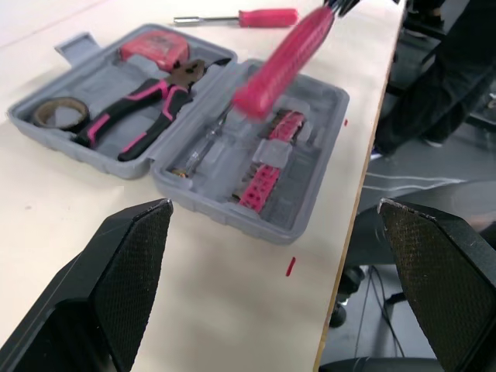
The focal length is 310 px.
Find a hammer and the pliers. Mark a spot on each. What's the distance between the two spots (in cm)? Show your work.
Hammer: pixel (283, 58), depth: about 19.4 cm
Pliers: pixel (119, 111), depth: about 26.3 cm
Gap across the image: about 13.5 cm
Depth gap = 26.3 - 19.4 = 6.9 cm
Straight-line distance = sqrt(gap across the image^2 + depth gap^2) = sqrt(13.5^2 + 6.9^2) = 15.2 cm
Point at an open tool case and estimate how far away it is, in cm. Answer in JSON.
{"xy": [318, 116], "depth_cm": 30.8}
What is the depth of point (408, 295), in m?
0.086
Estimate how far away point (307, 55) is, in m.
0.205
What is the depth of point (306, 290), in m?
0.207
